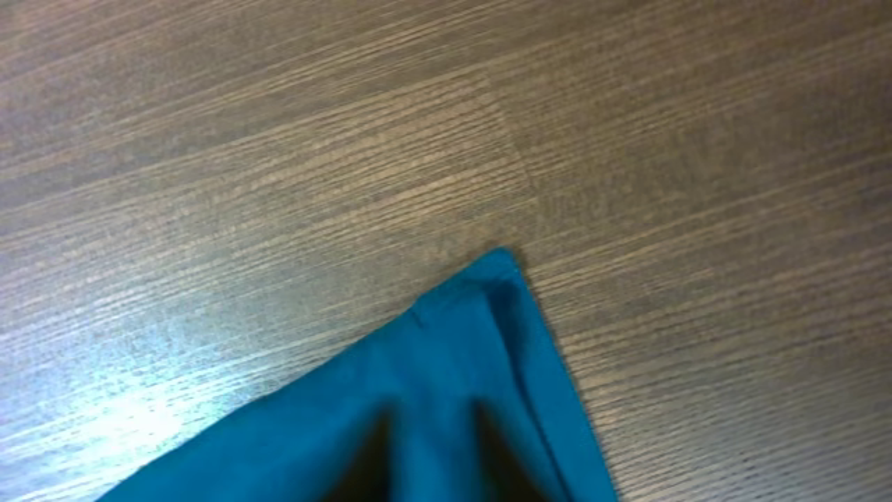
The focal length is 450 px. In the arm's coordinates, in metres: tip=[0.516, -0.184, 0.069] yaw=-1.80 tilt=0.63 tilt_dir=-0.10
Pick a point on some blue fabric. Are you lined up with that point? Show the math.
Blue fabric: at (463, 350)
Where the gripper would land if lowered vertically: (461, 382)
Offset right in the picture ≈ 0.000 m
Offset up in the picture ≈ 0.011 m
Picture right, in the arm's axes = (cos(yaw), sin(yaw)) = (cos(-1.80), sin(-1.80)) = (-0.227, -0.974)
Picture up, in the arm's axes = (-sin(yaw), cos(yaw)) = (0.974, -0.227)
Move = offset right × picture right + offset up × picture up = 0.000 × (-0.227, -0.974) + 0.011 × (0.974, -0.227) = (0.011, -0.002) m
Target = tip + move = (0.516, -0.184) + (0.011, -0.002) = (0.527, -0.186) m
Distance to move = √(0.011² + (-0.002)²) = 0.011 m
Lined up (within 0.02 m)? 0.011 < 0.02, so yes
